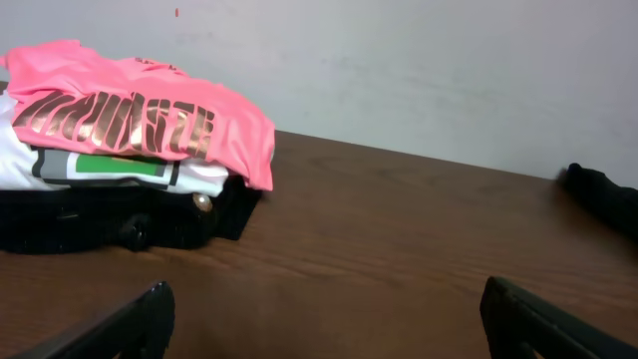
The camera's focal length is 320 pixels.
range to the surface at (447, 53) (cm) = 56.0
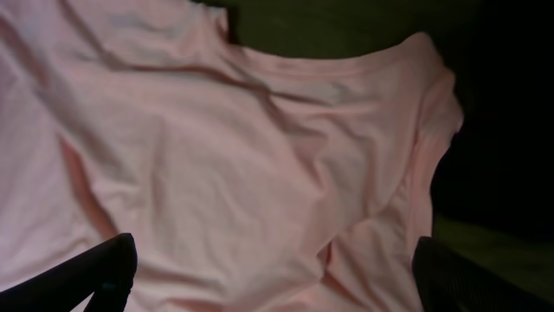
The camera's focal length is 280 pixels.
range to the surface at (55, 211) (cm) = 34.1
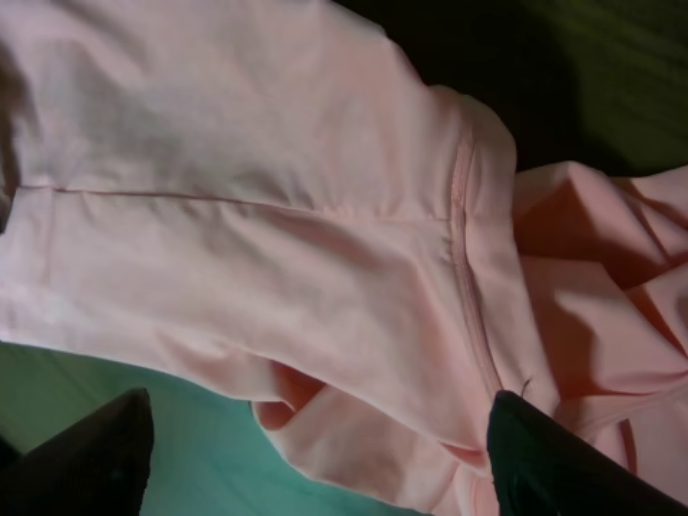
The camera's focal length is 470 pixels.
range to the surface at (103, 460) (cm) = 7.3
